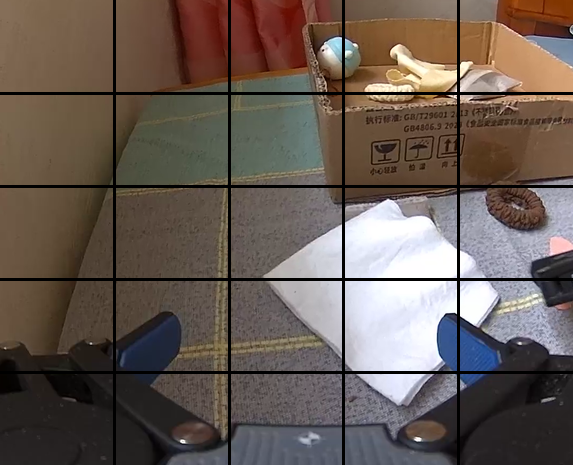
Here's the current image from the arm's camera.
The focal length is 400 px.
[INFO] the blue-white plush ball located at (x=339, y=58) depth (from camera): 39 centimetres
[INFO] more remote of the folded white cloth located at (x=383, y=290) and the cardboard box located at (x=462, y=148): the cardboard box
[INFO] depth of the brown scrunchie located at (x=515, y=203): 27 centimetres
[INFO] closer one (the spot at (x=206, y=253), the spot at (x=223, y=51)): the spot at (x=206, y=253)
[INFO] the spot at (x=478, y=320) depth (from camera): 20 centimetres
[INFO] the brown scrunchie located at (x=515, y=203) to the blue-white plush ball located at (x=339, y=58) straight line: 24 centimetres
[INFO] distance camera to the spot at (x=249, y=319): 23 centimetres
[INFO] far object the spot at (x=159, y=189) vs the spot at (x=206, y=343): the spot at (x=159, y=189)
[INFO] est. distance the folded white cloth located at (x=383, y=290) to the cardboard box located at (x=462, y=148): 13 centimetres
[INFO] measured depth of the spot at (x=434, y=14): 108 centimetres
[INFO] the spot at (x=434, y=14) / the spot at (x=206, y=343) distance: 127 centimetres
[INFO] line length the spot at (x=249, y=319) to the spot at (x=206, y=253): 6 centimetres
